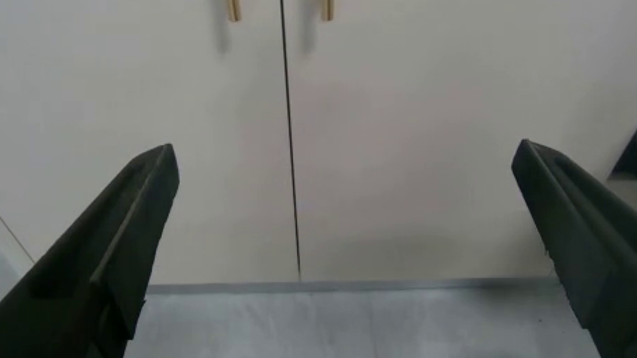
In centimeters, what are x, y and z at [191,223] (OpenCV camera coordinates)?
(-17.3, 6.0, 61.4)

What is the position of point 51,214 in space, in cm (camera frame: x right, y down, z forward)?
(-34.8, 4.7, 58.5)

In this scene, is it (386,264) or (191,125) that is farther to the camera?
(386,264)

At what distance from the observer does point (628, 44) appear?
458mm

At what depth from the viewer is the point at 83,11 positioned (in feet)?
1.318

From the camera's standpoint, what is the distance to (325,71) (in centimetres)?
46.1

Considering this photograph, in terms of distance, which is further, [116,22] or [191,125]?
[191,125]

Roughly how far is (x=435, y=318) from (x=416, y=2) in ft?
1.940

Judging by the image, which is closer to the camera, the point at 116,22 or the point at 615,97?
the point at 116,22

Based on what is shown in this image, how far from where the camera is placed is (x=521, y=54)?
458 mm

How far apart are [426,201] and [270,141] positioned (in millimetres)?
228

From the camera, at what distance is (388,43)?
44.3 centimetres

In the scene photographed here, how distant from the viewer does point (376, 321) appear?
0.819m

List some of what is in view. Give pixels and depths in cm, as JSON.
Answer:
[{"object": "cabinet doors", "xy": [429, 89], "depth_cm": 48.2}]

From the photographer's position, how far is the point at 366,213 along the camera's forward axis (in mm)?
620

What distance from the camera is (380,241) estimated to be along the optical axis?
0.665 metres

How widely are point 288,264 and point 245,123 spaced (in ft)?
0.909

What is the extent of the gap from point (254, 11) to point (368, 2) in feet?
0.340
